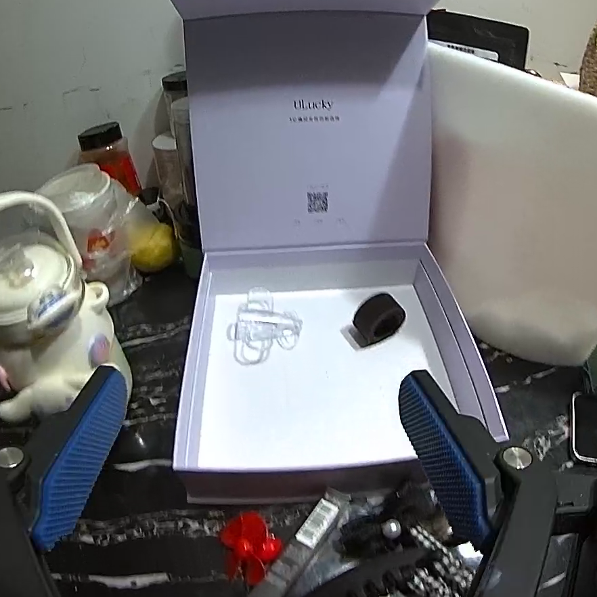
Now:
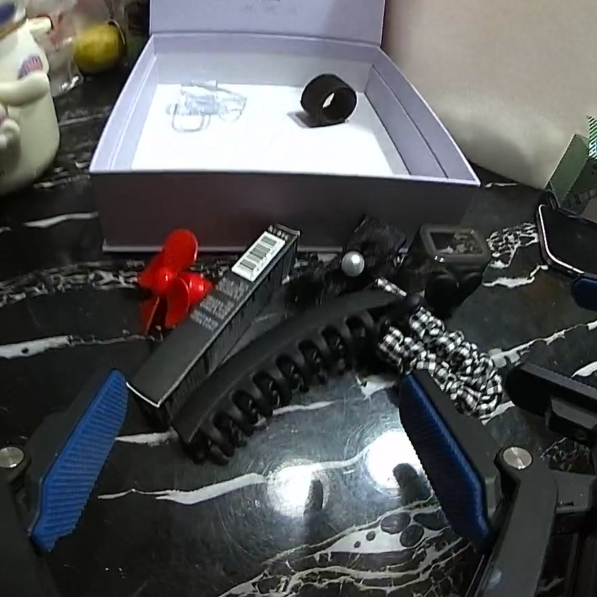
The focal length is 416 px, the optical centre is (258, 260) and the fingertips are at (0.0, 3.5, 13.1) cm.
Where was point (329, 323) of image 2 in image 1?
[369, 579]
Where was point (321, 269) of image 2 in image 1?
[367, 531]
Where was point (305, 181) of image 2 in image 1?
[354, 469]
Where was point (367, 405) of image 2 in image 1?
out of view
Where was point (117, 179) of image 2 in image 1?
[196, 471]
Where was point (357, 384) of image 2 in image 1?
out of view
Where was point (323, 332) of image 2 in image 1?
[364, 585]
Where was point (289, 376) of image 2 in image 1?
out of view
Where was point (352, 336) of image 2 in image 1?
[385, 585]
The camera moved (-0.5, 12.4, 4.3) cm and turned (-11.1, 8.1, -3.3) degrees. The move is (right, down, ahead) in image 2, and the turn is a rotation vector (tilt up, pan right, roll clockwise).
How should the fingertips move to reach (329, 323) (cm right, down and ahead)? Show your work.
Same point in image 1: (369, 579)
Lens distortion: too large to triangulate
Depth by eye ≈ 18.4 cm
Right of the camera = (x − centre x) × depth ÷ focal length = (329 − 258) × 18.4 ÷ 416 = 3.1 cm
Down from the camera = (y − centre y) × depth ÷ focal length = (323 − 260) × 18.4 ÷ 416 = 2.8 cm
From the fingertips = (right, down, depth) − fingertips = (3.1, 2.8, 18.4) − (0.0, 3.5, 13.1) = (3.1, -0.7, 5.3) cm
Would the fingertips close on that exact spot? no
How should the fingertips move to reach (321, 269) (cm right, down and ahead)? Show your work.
Same point in image 1: (367, 531)
Lens distortion: too large to triangulate
Depth by eye ≈ 20.6 cm
Right of the camera = (x − centre x) × depth ÷ focal length = (321 − 258) × 20.6 ÷ 416 = 3.1 cm
Down from the camera = (y − centre y) × depth ÷ focal length = (269 − 260) × 20.6 ÷ 416 = 0.4 cm
From the fingertips = (right, down, depth) − fingertips = (3.1, 0.4, 20.6) − (0.0, 3.5, 13.1) = (3.1, -3.1, 7.5) cm
Would the fingertips close on that exact spot? no
